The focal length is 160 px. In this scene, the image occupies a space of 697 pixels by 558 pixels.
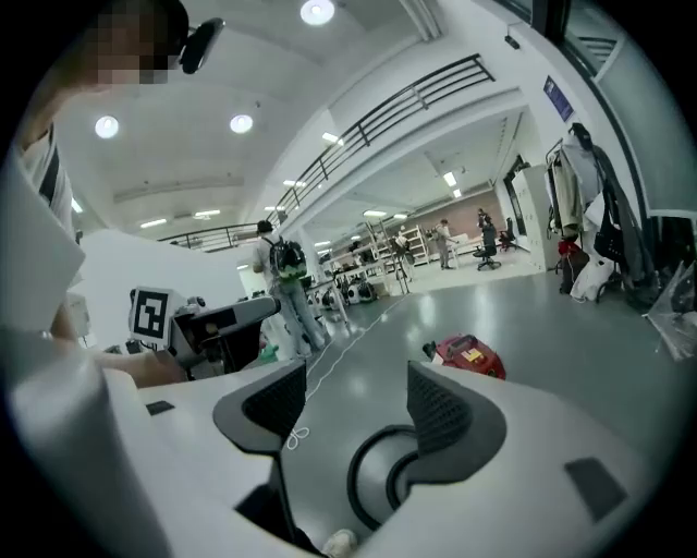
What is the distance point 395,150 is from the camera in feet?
7.309

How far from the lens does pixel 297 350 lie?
1869 mm

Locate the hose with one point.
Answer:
(355, 471)

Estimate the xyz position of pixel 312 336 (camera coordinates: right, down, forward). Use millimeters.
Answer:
(-504, 685, 1951)

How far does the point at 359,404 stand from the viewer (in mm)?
958

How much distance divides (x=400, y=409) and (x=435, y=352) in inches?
18.62

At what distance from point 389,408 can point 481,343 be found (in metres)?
0.676

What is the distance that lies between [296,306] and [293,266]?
538 mm

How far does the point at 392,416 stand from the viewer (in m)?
0.783

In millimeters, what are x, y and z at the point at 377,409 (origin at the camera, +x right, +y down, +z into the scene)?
(157, 810, 877)

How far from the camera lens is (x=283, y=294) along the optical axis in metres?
1.802

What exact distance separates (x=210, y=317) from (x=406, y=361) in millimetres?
1390

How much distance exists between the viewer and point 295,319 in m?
1.870

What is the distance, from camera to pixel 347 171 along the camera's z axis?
283.8 centimetres

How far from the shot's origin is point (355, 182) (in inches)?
114.63
